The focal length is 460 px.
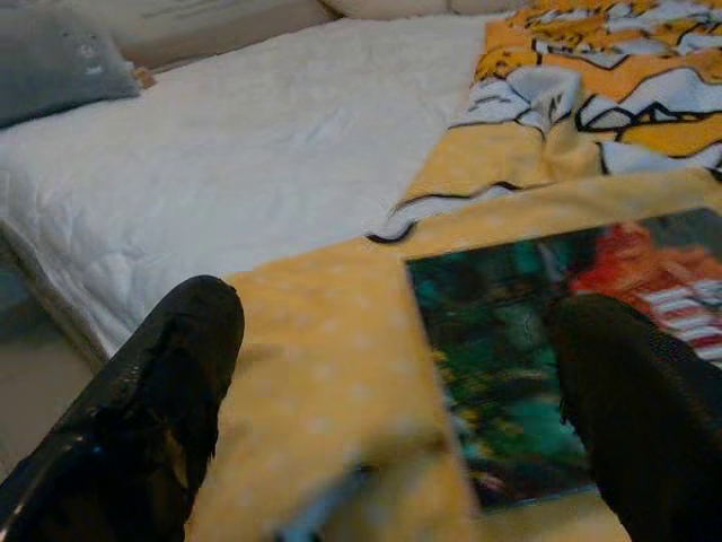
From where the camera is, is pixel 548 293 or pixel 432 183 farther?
pixel 432 183

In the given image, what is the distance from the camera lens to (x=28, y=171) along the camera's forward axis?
73.8 cm

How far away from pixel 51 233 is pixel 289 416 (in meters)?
0.54

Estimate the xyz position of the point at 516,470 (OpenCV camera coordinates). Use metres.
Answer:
(0.062, 0.081, 0.182)

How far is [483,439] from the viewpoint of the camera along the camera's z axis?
0.19 metres

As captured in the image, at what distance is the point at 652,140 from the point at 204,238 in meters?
0.38

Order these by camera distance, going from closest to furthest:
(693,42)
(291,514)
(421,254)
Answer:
1. (291,514)
2. (421,254)
3. (693,42)

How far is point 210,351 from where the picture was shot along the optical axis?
0.263 ft

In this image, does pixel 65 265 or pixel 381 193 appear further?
pixel 65 265

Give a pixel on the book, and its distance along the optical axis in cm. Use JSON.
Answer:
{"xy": [530, 338], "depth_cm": 21.7}

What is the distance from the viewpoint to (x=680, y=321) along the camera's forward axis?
21.5 cm

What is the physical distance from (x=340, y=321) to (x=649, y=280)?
0.529 feet

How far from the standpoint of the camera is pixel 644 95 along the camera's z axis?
1.248 ft

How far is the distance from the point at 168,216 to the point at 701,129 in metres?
0.49

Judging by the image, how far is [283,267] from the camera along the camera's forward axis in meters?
0.32

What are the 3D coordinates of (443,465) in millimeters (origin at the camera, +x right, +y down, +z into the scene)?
(35, 83, 193)

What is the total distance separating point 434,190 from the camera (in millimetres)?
348

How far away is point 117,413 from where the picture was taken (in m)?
0.06
